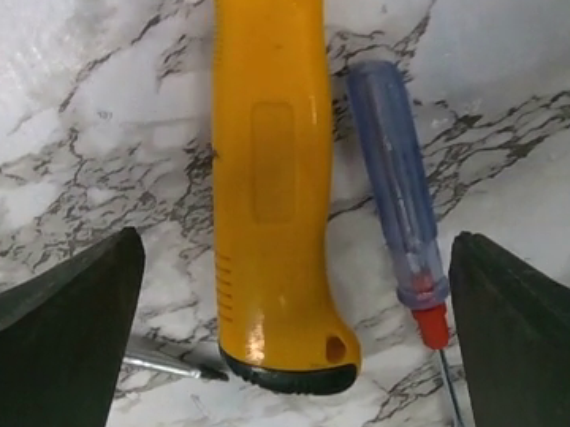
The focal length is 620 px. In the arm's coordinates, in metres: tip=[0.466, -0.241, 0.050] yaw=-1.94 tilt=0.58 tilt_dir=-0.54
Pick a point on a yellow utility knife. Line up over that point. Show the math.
Yellow utility knife: at (284, 336)
Spot straight below the gripper: (297, 236)
Gap right in the image ≈ -0.004 m
Gap up in the image ≈ -0.027 m
Image right, in the arm's axes = (cos(yaw), sin(yaw)) = (cos(-1.94), sin(-1.94)) = (-0.361, -0.933)
Image up, in the arm's axes = (-sin(yaw), cos(yaw)) = (0.933, -0.361)
Move = gap right * image right + gap up * image up = -0.004 * (-0.361, -0.933) + (-0.027) * (0.933, -0.361) = (-0.024, 0.013) m
Goal = tip + move = (0.466, -0.241) + (-0.024, 0.013) = (0.442, -0.228) m
Length of the move = sqrt((-0.024)^2 + 0.013^2) = 0.027 m
Already lined up (within 0.02 m)? 0.027 >= 0.02, so no
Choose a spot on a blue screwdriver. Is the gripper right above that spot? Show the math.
Blue screwdriver: at (379, 98)
Spot straight below the gripper: (297, 236)
Gap right in the image ≈ 0.020 m
Gap up in the image ≈ 0.034 m
Image right, in the arm's axes = (cos(yaw), sin(yaw)) = (cos(-1.94), sin(-1.94)) = (-0.361, -0.933)
Image up, in the arm's axes = (-sin(yaw), cos(yaw)) = (0.933, -0.361)
Move = gap right * image right + gap up * image up = 0.020 * (-0.361, -0.933) + 0.034 * (0.933, -0.361) = (0.025, -0.031) m
Goal = tip + move = (0.466, -0.241) + (0.025, -0.031) = (0.491, -0.272) m
Length of the move = sqrt(0.025^2 + (-0.031)^2) = 0.040 m
Lined up (within 0.02 m)? 0.040 >= 0.02, so no
